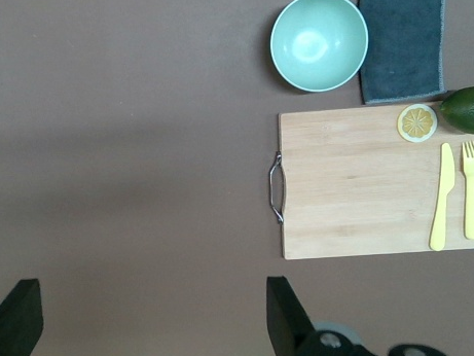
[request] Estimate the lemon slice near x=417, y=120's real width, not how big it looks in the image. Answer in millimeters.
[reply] Roughly 58 mm.
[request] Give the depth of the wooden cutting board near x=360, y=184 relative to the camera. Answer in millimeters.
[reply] Looks like 615 mm.
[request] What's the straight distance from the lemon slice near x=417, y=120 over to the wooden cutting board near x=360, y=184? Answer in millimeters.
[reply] Estimated: 127 mm.
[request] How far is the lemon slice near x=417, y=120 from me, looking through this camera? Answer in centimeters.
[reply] The lemon slice near x=417, y=120 sits about 59.3 cm away.
